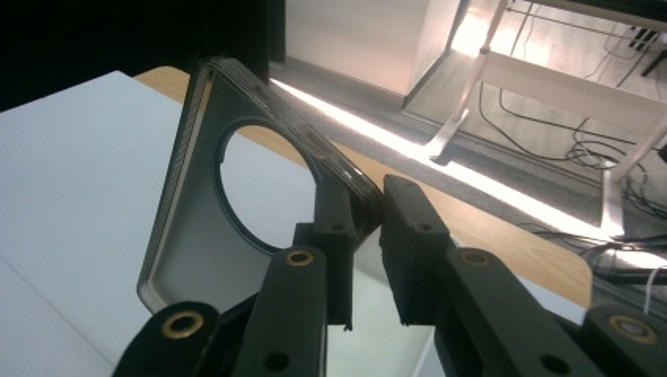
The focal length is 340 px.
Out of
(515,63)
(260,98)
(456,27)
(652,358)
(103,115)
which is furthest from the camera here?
(456,27)

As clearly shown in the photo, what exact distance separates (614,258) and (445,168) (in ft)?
2.258

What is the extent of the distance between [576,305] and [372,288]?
0.220 m

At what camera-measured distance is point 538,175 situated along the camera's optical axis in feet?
5.095

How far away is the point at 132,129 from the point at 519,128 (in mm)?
1857

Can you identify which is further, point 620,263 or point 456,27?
point 456,27

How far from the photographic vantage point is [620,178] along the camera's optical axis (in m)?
1.518

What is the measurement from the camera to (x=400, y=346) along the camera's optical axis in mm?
315

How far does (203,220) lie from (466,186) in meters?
1.425

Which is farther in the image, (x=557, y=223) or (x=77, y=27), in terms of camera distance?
(x=557, y=223)

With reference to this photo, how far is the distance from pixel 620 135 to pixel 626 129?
0.499 metres

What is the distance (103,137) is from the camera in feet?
1.590

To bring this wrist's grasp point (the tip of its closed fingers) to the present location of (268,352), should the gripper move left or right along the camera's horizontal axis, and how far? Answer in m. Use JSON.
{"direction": "left", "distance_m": 0.018}

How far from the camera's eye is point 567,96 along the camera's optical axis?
1.457 meters

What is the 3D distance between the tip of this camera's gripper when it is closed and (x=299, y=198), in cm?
33.0

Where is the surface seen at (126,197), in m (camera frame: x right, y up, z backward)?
(-0.251, -0.011, -0.414)

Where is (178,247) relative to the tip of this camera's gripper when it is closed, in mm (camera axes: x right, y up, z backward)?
(-90, -25, -66)

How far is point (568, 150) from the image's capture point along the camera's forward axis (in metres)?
1.722

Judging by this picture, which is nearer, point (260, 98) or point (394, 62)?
point (260, 98)

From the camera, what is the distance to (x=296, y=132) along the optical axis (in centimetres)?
11.1

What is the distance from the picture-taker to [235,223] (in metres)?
0.161

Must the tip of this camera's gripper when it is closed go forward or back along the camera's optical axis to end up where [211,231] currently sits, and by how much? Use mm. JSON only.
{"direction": "forward", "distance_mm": 55}

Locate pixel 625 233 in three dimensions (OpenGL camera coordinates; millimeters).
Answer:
(1163, -181, -1349)

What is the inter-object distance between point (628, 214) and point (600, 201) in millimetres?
108

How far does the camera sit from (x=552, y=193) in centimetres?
147.1

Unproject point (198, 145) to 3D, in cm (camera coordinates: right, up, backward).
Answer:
(-5.9, 1.9, -15.1)

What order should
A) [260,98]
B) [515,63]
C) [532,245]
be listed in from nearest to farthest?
1. [260,98]
2. [532,245]
3. [515,63]
